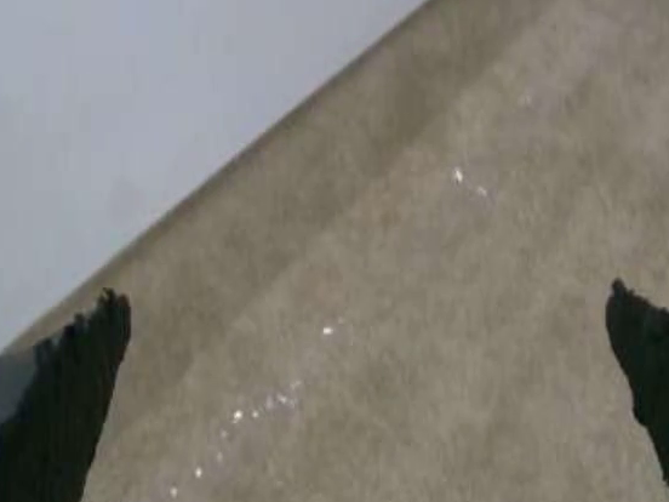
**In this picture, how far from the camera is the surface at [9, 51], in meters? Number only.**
0.48

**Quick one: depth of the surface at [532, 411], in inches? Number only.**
21

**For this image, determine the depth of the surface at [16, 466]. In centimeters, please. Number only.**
8

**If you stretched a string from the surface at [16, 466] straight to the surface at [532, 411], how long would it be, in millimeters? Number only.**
514

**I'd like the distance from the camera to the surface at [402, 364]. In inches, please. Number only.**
22

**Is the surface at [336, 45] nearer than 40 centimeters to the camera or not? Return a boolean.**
False

